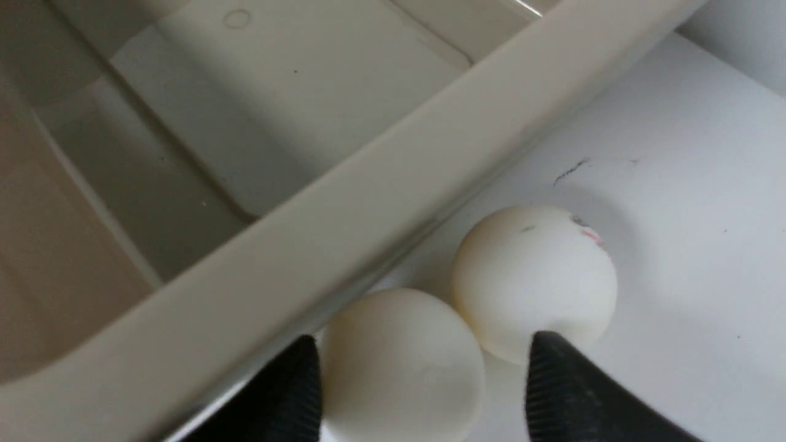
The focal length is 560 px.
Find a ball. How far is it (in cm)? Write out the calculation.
Pixel: (533, 278)
Endpoints: (454, 304), (610, 258)
Apparent span = √((610 − 454)² + (304 − 258)²) = 163 px
Actual span ≈ 3.8 cm
Distance from the camera = focal length × actual span ÷ apparent span = 560 × 3.8 ÷ 163 = 13.1 cm
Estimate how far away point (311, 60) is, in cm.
20.6
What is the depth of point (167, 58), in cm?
20.8
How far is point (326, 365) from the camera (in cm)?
11.6
